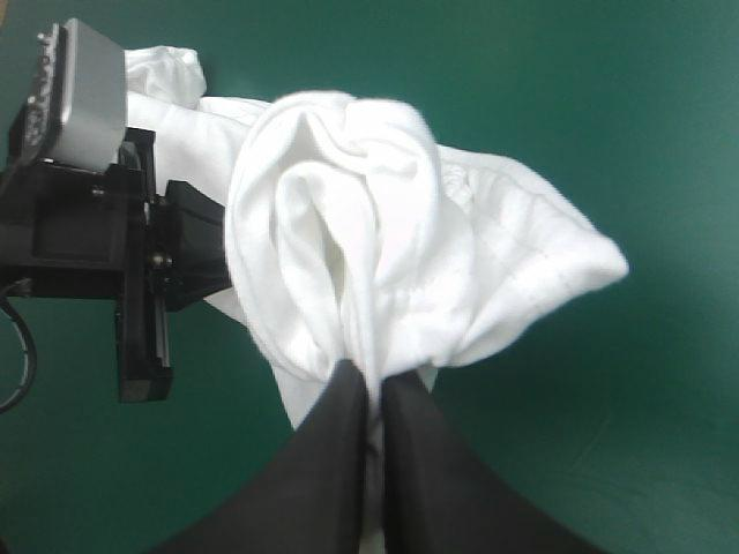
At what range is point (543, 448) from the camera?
0.23 metres

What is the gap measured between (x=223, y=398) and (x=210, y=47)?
0.24m

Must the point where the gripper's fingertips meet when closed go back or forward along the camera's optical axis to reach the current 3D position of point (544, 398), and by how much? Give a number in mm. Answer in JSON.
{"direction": "forward", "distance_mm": 107}

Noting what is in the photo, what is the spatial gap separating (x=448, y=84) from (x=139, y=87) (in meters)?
0.22

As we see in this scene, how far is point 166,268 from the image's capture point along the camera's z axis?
0.827ft

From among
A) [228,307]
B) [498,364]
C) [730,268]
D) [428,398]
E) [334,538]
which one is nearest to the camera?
[334,538]

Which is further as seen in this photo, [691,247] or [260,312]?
[691,247]

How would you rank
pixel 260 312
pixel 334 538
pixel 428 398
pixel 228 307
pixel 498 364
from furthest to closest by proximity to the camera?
pixel 228 307, pixel 498 364, pixel 260 312, pixel 428 398, pixel 334 538

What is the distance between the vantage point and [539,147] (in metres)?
0.24

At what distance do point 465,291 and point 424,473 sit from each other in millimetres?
50

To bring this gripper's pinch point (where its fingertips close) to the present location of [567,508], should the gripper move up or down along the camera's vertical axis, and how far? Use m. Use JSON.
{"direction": "down", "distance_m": 0.066}

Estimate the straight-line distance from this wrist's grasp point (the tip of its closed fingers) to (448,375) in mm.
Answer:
141

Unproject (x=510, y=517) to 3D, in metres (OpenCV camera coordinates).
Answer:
(0.017, 0.031, 0.067)

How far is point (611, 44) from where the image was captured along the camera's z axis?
0.760ft

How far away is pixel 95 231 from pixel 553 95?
0.656 feet

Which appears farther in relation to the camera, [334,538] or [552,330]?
[552,330]

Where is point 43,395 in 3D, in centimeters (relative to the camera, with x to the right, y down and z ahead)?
(-27.7, 12.4, 49.1)

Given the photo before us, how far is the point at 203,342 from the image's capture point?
368 millimetres

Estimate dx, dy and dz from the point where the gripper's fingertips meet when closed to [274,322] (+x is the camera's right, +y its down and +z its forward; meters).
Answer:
(-0.023, -0.015, 0.012)

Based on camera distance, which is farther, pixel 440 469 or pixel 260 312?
pixel 260 312

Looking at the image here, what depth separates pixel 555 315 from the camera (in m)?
0.23

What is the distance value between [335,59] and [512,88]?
0.12 m

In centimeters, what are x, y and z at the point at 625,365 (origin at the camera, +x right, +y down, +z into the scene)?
(9.5, 4.3, 21.3)

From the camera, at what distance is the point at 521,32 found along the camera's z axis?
0.844ft

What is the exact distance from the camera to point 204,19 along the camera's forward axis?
1.379 ft

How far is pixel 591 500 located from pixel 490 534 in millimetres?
177

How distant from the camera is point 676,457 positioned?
0.20 m
